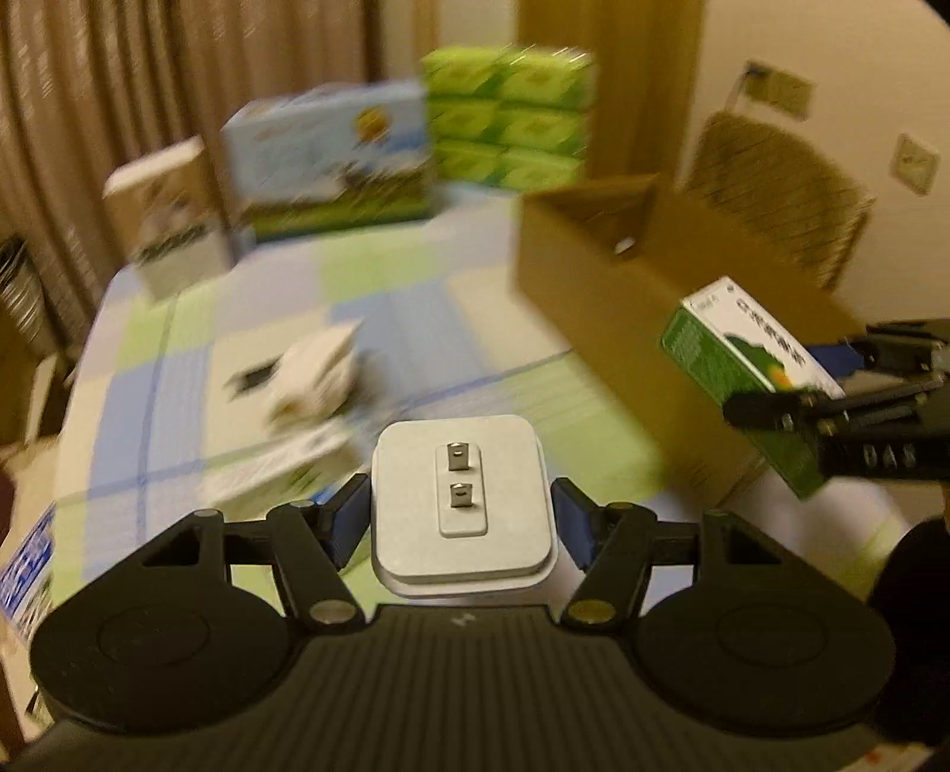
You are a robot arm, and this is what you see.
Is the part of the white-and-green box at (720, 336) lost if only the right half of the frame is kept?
No.
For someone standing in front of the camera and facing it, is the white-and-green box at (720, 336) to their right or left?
Left.
